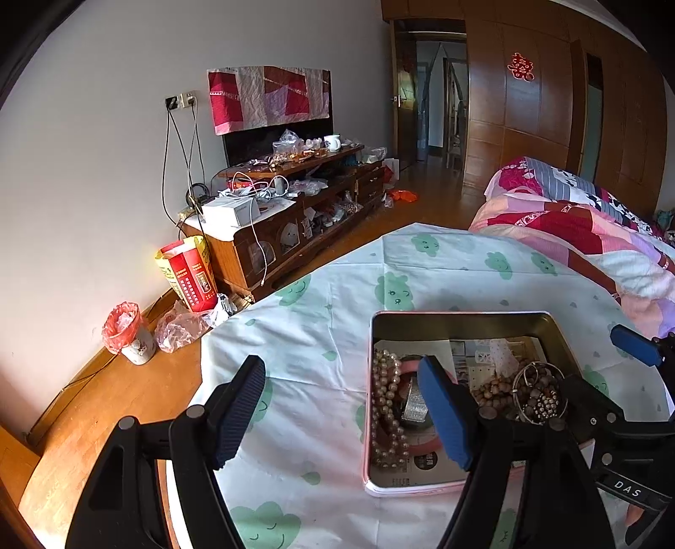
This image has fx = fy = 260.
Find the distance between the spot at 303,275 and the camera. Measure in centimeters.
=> 133.3 centimeters
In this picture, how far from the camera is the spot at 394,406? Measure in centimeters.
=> 17.3 centimeters
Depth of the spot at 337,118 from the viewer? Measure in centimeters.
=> 174.9 centimeters
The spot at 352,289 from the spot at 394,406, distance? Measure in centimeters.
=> 16.1 centimeters
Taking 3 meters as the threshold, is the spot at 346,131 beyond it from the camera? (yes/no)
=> no
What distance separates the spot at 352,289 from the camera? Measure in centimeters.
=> 30.7 centimeters
